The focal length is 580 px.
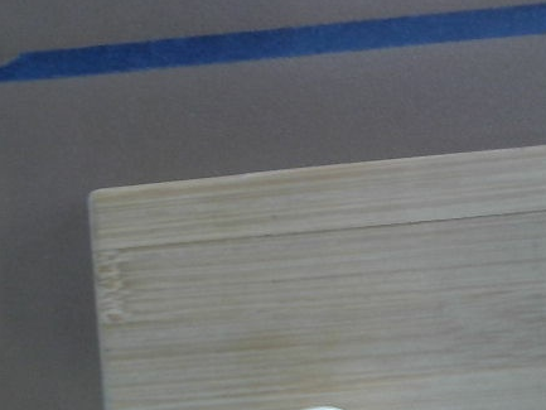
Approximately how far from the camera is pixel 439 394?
0.573ft

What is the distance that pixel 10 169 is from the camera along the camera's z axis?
0.203m

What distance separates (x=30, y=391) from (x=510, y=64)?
0.196 meters

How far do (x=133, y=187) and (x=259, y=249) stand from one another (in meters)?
0.045

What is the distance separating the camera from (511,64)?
0.194 meters

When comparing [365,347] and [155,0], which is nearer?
[365,347]

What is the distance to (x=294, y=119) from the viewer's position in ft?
0.649

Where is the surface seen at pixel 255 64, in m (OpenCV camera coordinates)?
(-0.006, -0.048, 0.200)

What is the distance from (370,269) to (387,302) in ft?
0.037

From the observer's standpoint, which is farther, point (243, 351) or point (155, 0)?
point (155, 0)

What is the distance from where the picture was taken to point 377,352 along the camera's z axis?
0.579 ft

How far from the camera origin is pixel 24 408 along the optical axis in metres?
0.200

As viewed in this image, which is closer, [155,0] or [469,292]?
[469,292]

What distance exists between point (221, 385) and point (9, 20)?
0.474 ft

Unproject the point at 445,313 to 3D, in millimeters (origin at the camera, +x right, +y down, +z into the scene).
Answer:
(52, 33, 176)

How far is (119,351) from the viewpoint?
18.2 cm

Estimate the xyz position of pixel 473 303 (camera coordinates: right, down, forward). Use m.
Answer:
(0.061, 0.030, 0.175)

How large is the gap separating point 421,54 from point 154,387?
13.9 centimetres

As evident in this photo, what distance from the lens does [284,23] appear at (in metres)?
0.199

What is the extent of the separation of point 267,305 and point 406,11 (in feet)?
0.356

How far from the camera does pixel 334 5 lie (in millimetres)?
199
